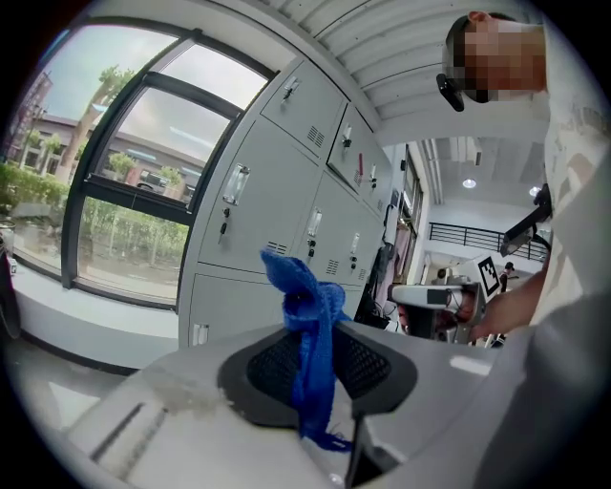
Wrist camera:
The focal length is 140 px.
how far is it the spot at pixel (411,289) to the spot at pixel (240,143)
Give it in centimetres. Number only. 49.0
is the spot at pixel (411,289) more distant from the lens than the spot at pixel (357,364)
Yes or no? yes
Which of the spot at pixel (358,208) and the spot at pixel (440,211) is at the front, depth-wise? spot at pixel (358,208)
I need to know if the spot at pixel (334,165) is closer than 30 cm to the camera. Yes or no? no
Between the spot at pixel (314,369) and the spot at pixel (240,143), what's closest to the camera? spot at pixel (314,369)
How far is it from the spot at pixel (440,211) over to the spot at pixel (334,165) in centimetres? Number only. 630.9
How distant is the spot at pixel (358,208) from the spot at pixel (357,364) in centimetres? Number only. 72.5
